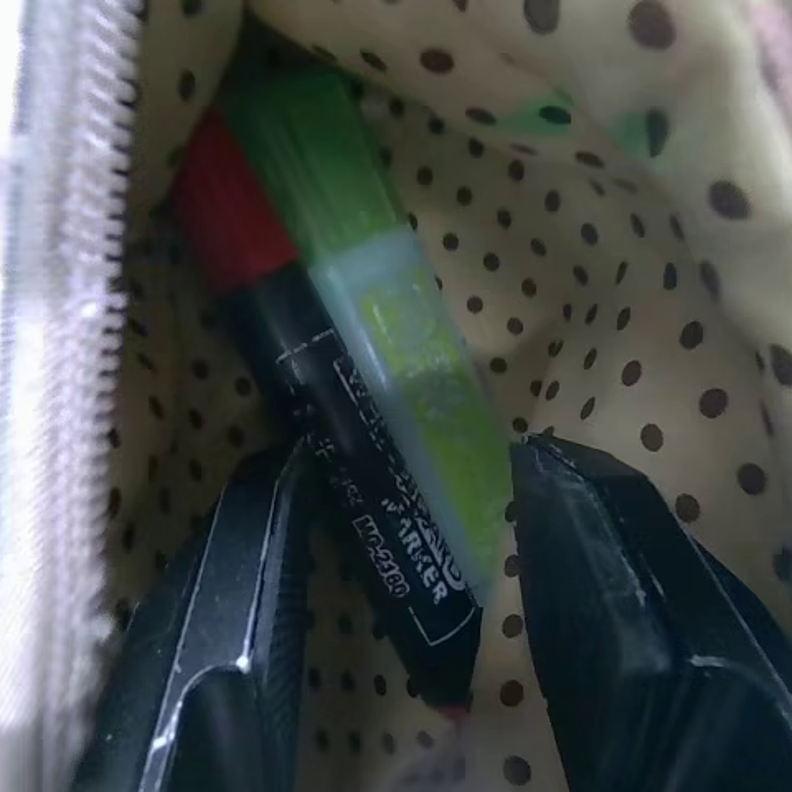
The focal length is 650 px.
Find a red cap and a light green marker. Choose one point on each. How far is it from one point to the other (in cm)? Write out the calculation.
Red cap: at (228, 207), depth: about 10.4 cm
Light green marker: at (377, 297), depth: about 10.7 cm
Gap in the image plane: about 2.8 cm
Depth gap = 10.7 - 10.4 = 0.3 cm
Distance = sqrt(gap in the image plane^2 + depth gap^2) = sqrt(2.8^2 + 0.3^2) = 2.8 cm
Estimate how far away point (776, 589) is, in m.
0.069
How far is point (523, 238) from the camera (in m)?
0.111
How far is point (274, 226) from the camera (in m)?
0.105
